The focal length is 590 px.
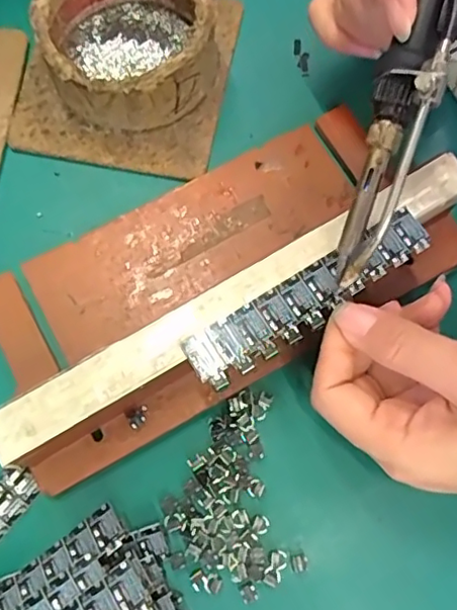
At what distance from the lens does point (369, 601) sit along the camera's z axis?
0.775ft

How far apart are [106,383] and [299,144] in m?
0.152

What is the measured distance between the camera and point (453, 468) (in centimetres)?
20.0

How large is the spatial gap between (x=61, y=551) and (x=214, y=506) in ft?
0.203

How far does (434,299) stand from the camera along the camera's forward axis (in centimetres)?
23.0

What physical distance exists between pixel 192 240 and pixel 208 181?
0.032m

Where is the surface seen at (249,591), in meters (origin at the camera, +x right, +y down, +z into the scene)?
(0.008, 0.115, 0.235)

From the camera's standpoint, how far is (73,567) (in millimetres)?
220

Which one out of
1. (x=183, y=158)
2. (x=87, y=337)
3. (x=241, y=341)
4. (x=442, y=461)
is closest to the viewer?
(x=442, y=461)

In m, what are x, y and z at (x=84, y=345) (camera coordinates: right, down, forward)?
(-0.063, 0.018, 0.261)

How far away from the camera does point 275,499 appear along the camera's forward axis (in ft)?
0.804

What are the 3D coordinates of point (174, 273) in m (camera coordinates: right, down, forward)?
(-0.025, -0.014, 0.272)

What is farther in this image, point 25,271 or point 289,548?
point 25,271

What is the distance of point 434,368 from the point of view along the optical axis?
204 millimetres

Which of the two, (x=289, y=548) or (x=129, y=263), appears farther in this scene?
(x=129, y=263)

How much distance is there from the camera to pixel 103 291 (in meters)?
0.270

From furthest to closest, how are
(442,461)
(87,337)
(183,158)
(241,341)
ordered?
(183,158) > (87,337) > (241,341) > (442,461)

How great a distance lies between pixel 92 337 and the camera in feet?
0.862

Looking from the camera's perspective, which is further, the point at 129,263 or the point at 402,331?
the point at 129,263

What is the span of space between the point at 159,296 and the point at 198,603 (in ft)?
0.423

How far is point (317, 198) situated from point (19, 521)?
0.195 metres

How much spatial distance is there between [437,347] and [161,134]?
172 mm

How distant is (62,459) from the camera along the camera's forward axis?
0.807 ft
